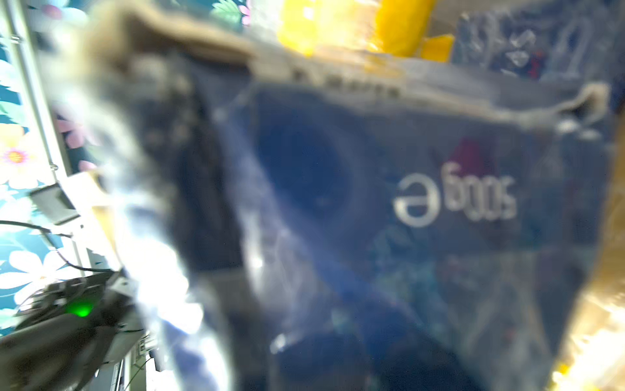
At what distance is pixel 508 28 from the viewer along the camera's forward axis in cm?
11.1

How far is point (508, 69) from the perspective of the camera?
112 millimetres

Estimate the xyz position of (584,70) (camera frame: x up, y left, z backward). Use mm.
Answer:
(46, -107, -91)

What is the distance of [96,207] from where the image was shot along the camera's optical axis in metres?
0.195

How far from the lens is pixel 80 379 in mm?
183

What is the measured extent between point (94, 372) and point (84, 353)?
0.023 m

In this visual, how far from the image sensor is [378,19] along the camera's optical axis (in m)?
0.150

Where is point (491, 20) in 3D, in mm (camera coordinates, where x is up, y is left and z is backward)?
(84, -88, -117)

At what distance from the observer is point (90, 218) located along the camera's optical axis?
194mm

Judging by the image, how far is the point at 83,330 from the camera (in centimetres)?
19.4

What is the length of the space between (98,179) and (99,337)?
0.136 meters

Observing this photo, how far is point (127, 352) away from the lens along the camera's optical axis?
229mm

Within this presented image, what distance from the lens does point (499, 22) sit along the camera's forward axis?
0.375 feet

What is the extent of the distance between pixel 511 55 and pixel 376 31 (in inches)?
3.27

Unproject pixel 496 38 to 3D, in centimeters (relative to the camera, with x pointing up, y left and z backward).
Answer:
(7.4, -8.9, -11.6)
